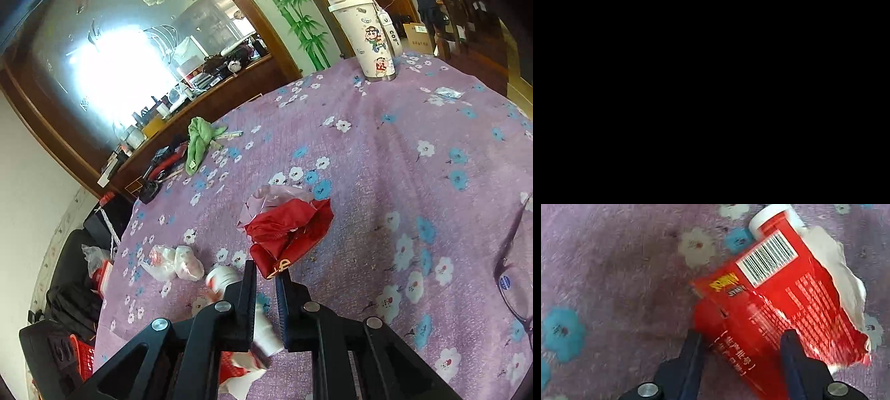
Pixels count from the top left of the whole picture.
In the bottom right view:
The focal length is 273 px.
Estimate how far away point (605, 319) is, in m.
0.118
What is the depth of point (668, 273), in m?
0.141
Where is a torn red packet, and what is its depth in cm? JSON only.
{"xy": [780, 299], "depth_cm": 12.1}
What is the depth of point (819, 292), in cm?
12.5
